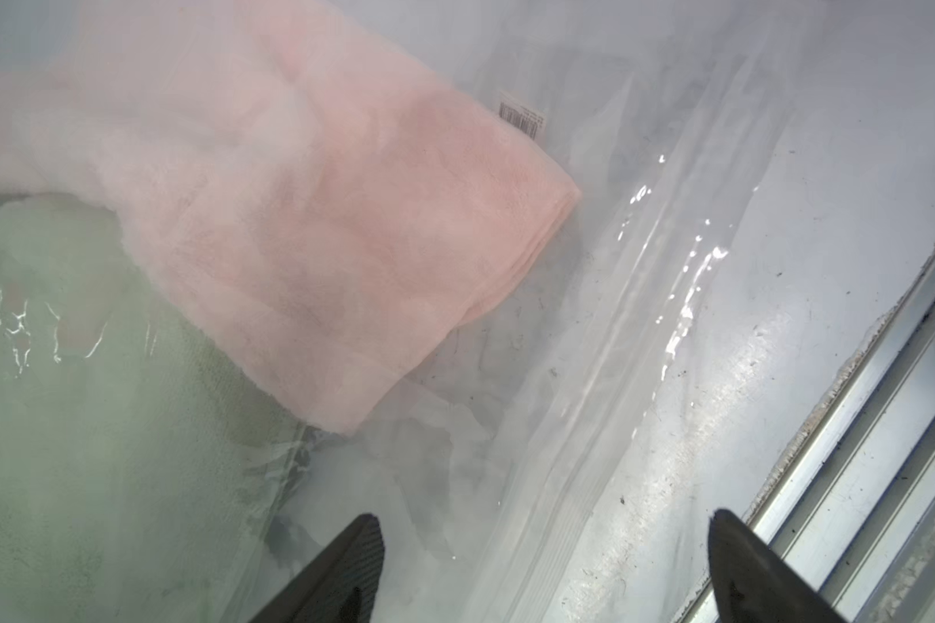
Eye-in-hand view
What lateral and vertical jog brings the TCP onto the line toward the pink towel seen at (181, 122)? A rough figure will do.
18 cm to the left / 8 cm up

How far is it, along the gripper's heading, from the fingertips to the pink towel seen at (181, 122)? A rough figure will do.
16 cm

how far forward along the approach axis is the green towel seen at (124, 446) relative to the finger tips
A rough figure will do.
9 cm

For the next grasp on the green towel seen at (124, 446), shift left or shift right?
left

